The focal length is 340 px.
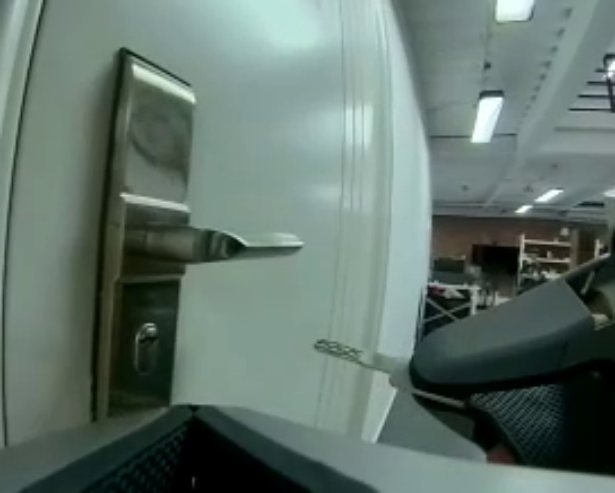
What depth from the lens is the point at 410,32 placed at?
7.144ft

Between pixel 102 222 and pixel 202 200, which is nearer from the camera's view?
pixel 102 222

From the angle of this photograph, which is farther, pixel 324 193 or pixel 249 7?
pixel 324 193

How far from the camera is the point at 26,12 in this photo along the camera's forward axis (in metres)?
0.113

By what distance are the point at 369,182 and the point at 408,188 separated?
3.120 feet

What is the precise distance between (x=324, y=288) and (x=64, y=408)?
17.61 inches

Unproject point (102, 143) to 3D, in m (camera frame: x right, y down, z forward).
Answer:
(-0.118, -0.063, 0.173)

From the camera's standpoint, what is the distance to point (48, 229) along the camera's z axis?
145 millimetres

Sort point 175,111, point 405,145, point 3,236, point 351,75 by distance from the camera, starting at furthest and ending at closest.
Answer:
point 405,145, point 351,75, point 175,111, point 3,236

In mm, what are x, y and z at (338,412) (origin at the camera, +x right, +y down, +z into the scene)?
(85, 382, 773)

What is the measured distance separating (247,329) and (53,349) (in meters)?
0.219

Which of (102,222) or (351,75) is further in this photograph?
(351,75)

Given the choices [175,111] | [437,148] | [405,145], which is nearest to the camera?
[175,111]

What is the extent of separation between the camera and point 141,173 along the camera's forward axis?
0.192 m

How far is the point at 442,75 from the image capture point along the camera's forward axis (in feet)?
8.967

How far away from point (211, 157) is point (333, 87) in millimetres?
372

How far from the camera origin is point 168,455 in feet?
0.267

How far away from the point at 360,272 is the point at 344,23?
52.7cm

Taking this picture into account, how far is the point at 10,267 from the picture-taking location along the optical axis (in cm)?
12.6

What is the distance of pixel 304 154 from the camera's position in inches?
18.03

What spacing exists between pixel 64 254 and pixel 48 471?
13.8 cm

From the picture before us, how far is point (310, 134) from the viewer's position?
478mm

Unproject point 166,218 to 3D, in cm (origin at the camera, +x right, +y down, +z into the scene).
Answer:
(-9.3, -1.9, 21.4)
